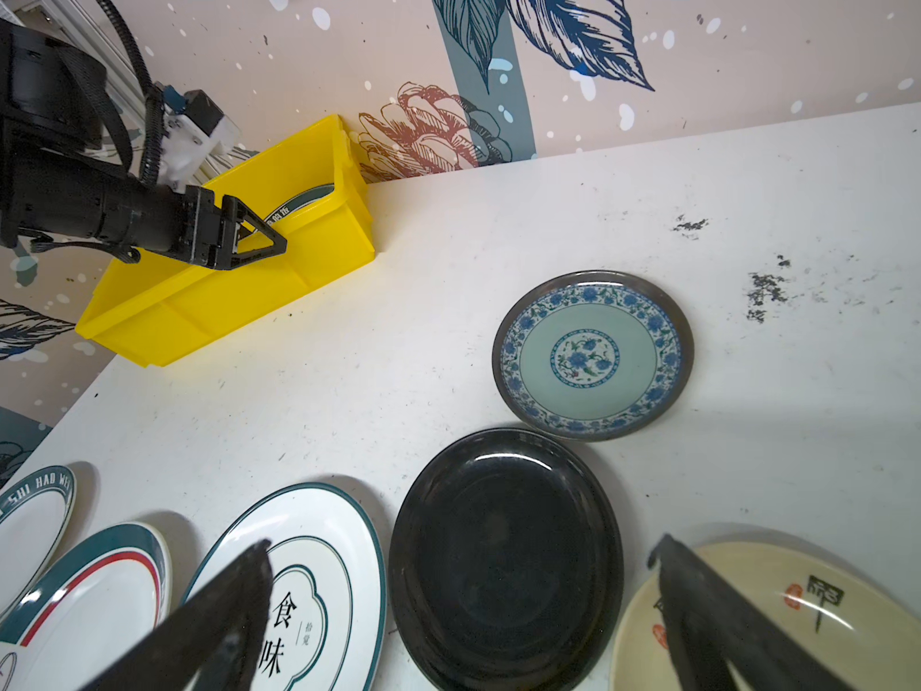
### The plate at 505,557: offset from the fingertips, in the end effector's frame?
0.024 metres right, 0.145 metres down and 0.107 metres forward

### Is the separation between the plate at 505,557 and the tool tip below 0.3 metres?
yes

